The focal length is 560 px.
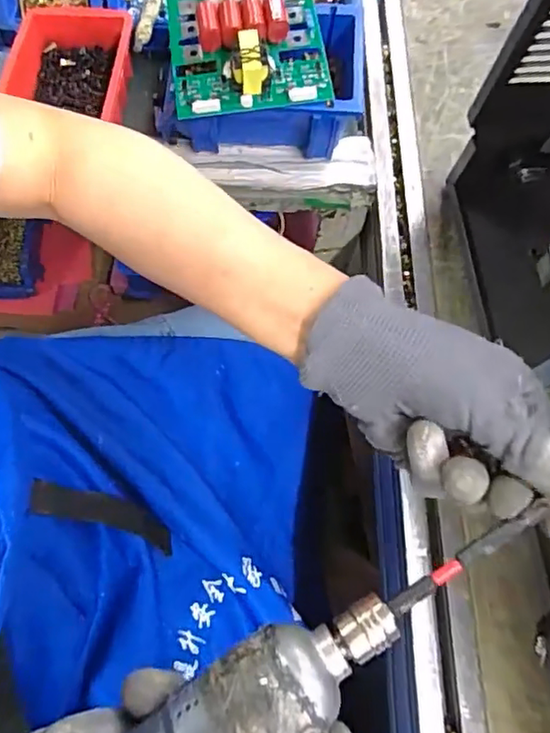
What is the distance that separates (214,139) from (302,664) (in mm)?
383

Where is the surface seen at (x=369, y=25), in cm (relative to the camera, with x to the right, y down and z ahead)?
(8.8, -32.7, 49.7)

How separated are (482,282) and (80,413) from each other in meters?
0.359

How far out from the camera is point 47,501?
418 millimetres

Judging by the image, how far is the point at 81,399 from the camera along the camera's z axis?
48.8 centimetres

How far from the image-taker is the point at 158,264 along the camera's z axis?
30.9cm

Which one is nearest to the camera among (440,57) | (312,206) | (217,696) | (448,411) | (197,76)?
(217,696)

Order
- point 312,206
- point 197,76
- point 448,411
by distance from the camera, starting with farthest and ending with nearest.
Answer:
point 312,206 → point 197,76 → point 448,411

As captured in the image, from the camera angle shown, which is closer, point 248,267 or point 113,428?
point 248,267

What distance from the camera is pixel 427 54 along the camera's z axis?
1.748 feet

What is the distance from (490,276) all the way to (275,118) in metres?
0.222

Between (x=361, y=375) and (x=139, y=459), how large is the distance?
0.914 ft

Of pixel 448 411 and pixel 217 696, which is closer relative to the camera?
pixel 217 696

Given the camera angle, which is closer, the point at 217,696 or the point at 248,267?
the point at 217,696

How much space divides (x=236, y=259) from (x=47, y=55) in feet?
1.110

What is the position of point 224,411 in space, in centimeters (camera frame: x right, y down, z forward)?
(-5.3, 3.3, 54.6)

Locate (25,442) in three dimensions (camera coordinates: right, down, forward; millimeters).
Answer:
(-193, 52, 422)

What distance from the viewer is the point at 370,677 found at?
519mm

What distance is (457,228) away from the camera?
48.2cm

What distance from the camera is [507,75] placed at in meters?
0.393

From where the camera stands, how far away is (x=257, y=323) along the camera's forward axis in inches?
11.74

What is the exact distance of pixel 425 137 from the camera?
505 mm

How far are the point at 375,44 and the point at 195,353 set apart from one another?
343mm
